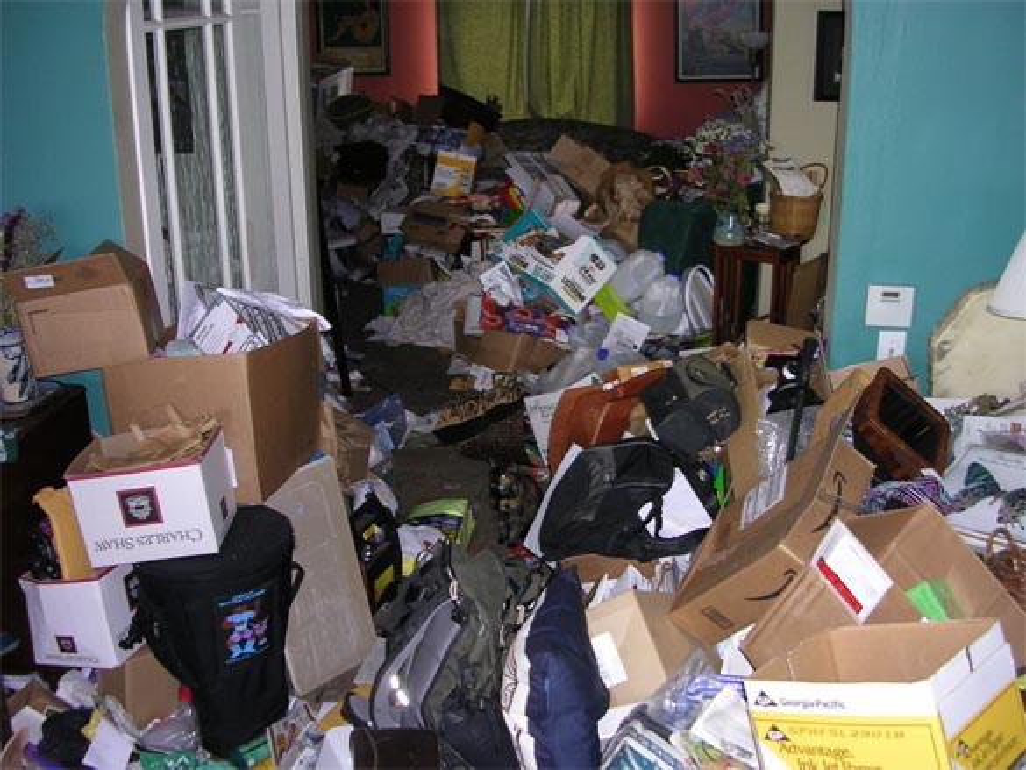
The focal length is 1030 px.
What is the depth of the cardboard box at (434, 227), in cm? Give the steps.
Edge pixels: (403, 218), (467, 233)
Real size: about 37.3 cm
Apparent size = sqrt((467 - 403)^2 + (233 - 218)^2) = 66 px
Distance from the camera = focal length * real size / apparent size = 1030 * 37.3 / 66 = 582.1 cm
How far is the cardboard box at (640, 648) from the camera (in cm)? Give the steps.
Edge pixels: (619, 594), (650, 697)
Real size: about 23.3 cm
Apparent size = sqrt((650 - 619)^2 + (697 - 594)^2) = 108 px
Distance from the camera = focal length * real size / apparent size = 1030 * 23.3 / 108 = 222.2 cm
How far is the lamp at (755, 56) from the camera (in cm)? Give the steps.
Edge pixels: (754, 31), (754, 79)
Real size: about 24.9 cm
Apparent size = 79 - 31 = 48 px
Distance from the camera = focal length * real size / apparent size = 1030 * 24.9 / 48 = 534.3 cm
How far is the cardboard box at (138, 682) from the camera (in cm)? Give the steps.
Edge pixels: (119, 665), (165, 717)
Real size: about 16.8 cm
Apparent size = sqrt((165 - 119)^2 + (717 - 665)^2) = 69 px
Distance from the camera = focal length * real size / apparent size = 1030 * 16.8 / 69 = 250.8 cm
